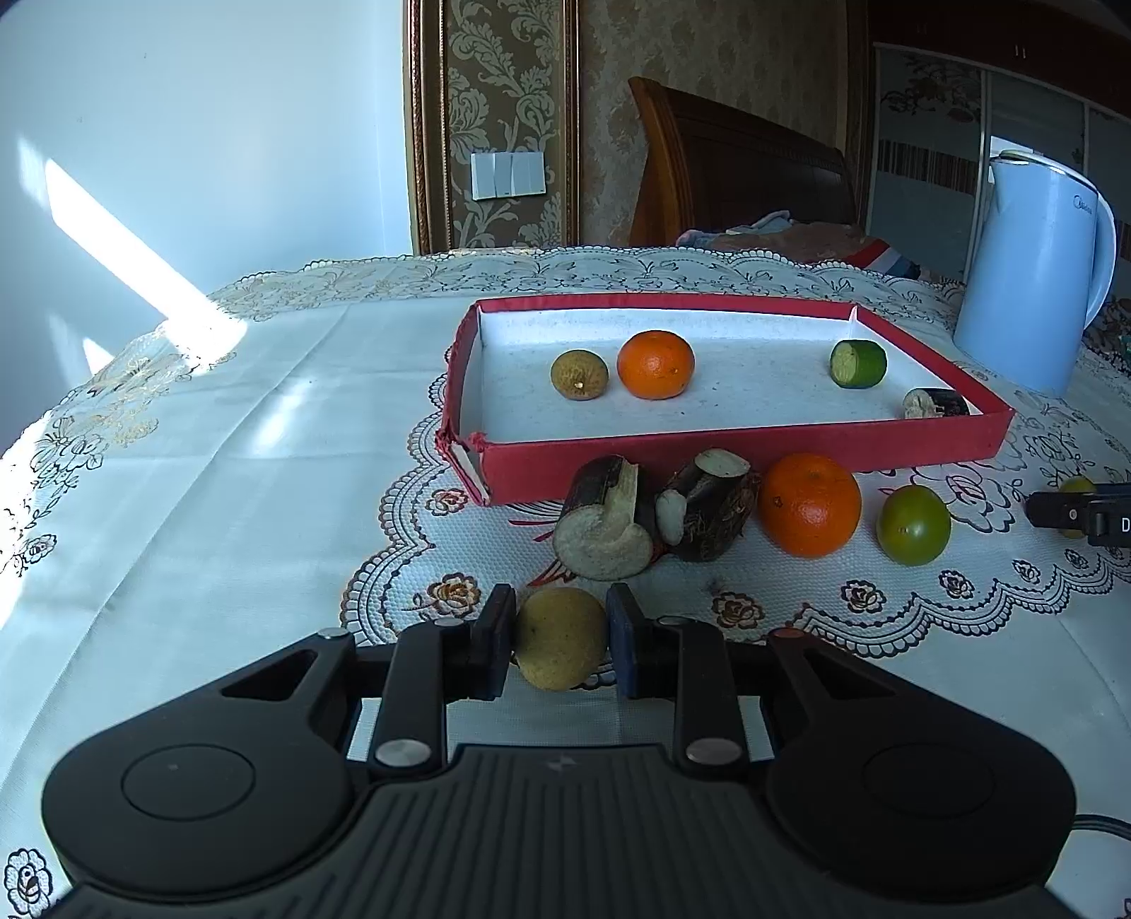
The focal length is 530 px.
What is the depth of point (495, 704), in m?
0.142
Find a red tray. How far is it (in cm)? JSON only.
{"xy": [741, 442], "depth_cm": 20.5}
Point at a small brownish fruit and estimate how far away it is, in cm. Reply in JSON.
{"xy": [579, 375], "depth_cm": 28.0}
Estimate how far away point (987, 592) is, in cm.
16.8
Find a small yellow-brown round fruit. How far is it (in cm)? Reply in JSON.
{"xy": [560, 639], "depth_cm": 13.1}
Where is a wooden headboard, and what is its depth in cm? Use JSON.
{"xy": [741, 163], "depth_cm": 134.0}
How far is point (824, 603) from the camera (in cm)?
17.3
